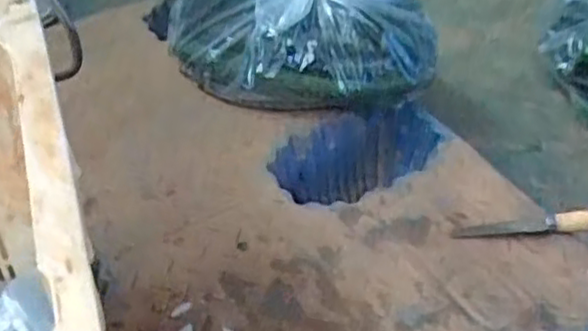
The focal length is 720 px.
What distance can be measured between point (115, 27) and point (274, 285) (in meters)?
0.580

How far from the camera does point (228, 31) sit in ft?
3.208

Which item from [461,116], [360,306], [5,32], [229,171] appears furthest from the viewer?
[461,116]

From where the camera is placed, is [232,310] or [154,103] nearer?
[232,310]

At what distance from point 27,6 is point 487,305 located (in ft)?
1.813

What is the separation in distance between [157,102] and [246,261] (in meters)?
0.359

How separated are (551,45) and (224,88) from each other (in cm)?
62.4

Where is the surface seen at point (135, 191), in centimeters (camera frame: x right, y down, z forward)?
(-19.4, 3.2, 87.5)

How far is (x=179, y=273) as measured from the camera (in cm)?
79.8

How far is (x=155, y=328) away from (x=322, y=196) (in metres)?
0.437

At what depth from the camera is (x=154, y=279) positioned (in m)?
0.785

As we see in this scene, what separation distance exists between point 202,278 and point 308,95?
301 millimetres

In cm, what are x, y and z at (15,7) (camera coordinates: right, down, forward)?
(-19.3, -11.0, 49.1)

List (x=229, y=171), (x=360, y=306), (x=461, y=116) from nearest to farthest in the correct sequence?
(x=360, y=306) < (x=229, y=171) < (x=461, y=116)

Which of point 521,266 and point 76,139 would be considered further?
point 76,139

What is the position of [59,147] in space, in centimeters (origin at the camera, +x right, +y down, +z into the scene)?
(-12.9, -1.0, 39.1)

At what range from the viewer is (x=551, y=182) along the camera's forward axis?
1259mm

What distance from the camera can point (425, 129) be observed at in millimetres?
1043

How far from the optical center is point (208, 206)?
0.876 metres

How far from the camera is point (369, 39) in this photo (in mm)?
943

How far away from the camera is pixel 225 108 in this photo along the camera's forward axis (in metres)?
1.018

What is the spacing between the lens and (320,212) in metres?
0.867

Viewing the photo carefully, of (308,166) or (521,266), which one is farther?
(308,166)
